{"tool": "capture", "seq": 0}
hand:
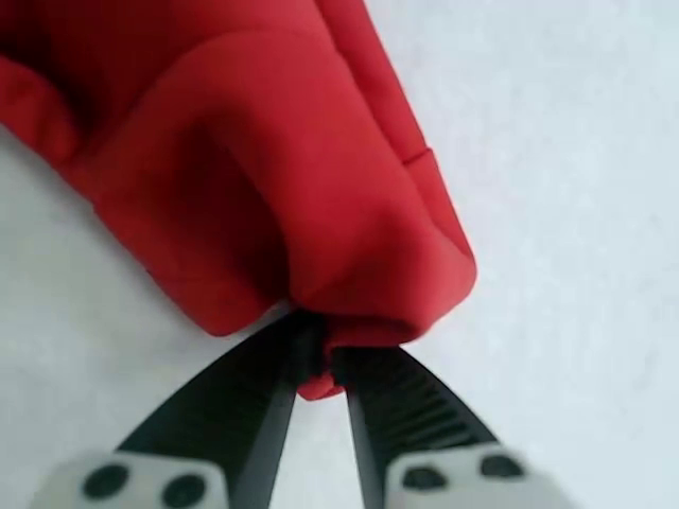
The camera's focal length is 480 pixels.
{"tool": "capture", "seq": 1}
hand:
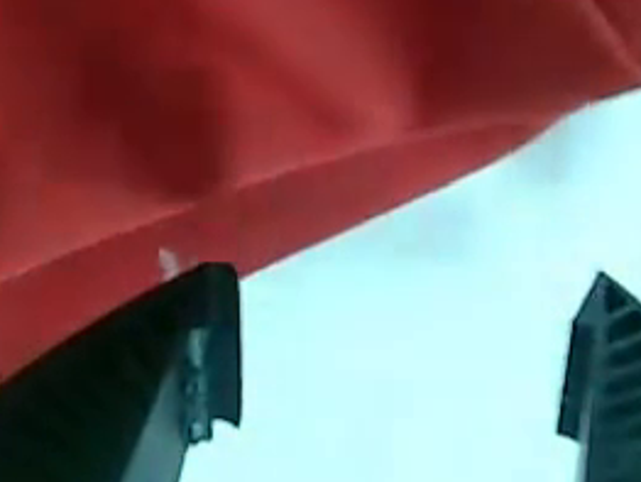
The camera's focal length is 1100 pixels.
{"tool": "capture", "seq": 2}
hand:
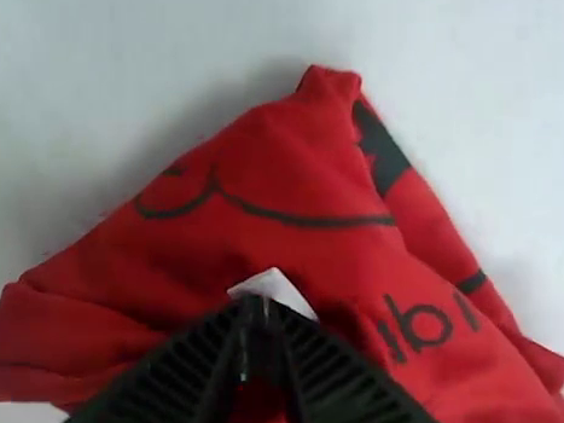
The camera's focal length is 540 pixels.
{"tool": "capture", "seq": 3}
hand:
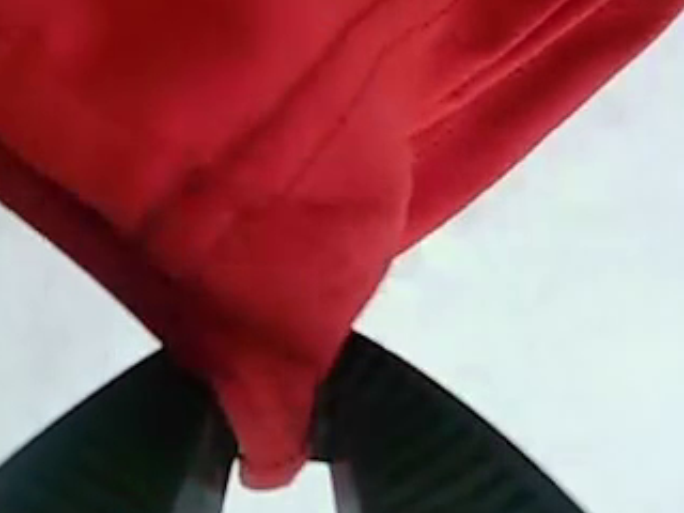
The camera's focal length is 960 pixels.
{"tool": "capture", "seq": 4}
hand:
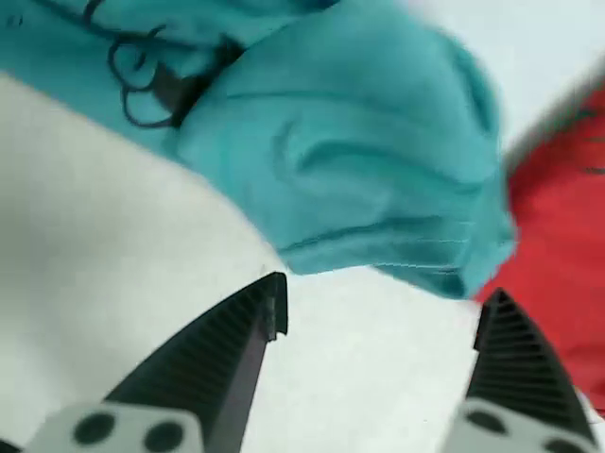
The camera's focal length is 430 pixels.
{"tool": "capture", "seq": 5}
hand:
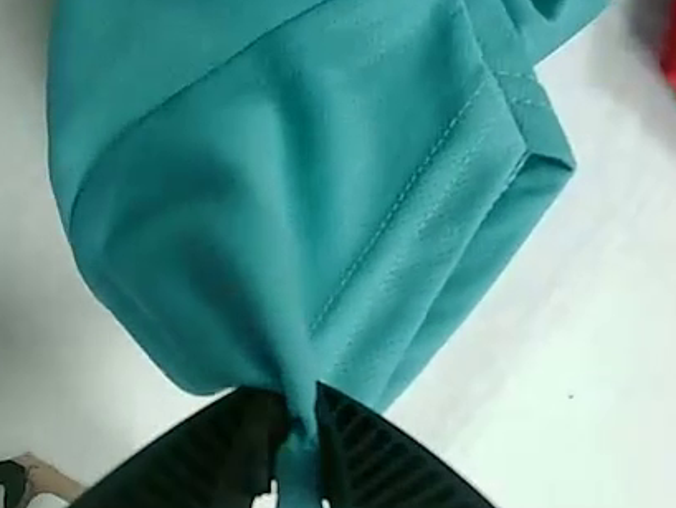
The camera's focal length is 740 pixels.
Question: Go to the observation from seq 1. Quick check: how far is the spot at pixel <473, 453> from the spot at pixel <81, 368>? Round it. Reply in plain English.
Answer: Estimated: 7 cm.

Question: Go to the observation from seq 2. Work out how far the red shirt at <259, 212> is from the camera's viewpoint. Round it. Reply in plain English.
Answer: 14 cm.

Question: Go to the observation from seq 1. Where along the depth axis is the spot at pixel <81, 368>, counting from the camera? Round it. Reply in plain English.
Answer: It's about 11 cm away.

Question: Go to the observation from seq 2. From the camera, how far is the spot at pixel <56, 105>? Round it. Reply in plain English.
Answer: The depth is 15 cm.

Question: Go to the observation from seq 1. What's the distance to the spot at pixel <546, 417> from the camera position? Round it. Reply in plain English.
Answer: Its depth is about 16 cm.

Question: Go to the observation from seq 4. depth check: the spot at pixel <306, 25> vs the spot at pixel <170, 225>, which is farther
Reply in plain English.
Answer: It's the spot at pixel <170, 225>.

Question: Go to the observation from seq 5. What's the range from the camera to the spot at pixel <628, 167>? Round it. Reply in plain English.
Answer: That's 22 cm.

